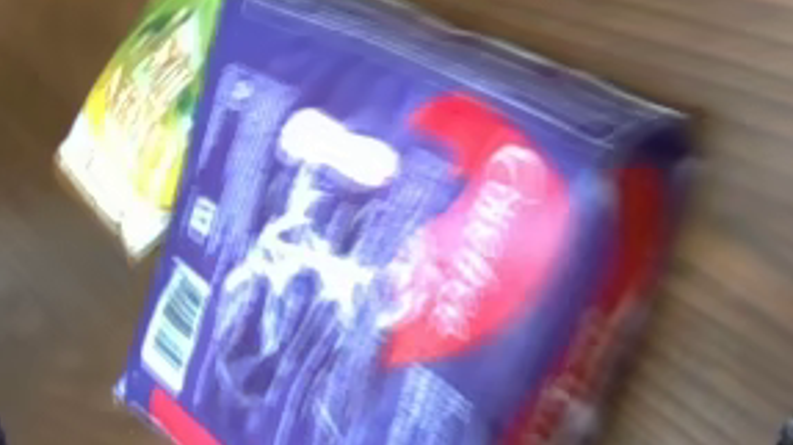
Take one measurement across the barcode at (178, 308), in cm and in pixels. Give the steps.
Physical size ≈ 3.0 cm
Endpoints: (160, 376), (190, 269)
Size in the image = √((190 − 160)² + (376 − 269)²) = 111 px
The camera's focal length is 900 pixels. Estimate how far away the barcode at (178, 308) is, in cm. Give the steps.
Depth = focal length × physical size ÷ size in the image = 900 × 3.0 ÷ 111 = 24.3 cm
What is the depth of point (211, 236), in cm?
22.7
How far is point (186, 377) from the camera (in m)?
0.230
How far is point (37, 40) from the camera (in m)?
0.372
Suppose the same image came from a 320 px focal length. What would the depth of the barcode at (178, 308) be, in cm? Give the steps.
Depth = focal length × physical size ÷ size in the image = 320 × 3.0 ÷ 111 = 8.6 cm
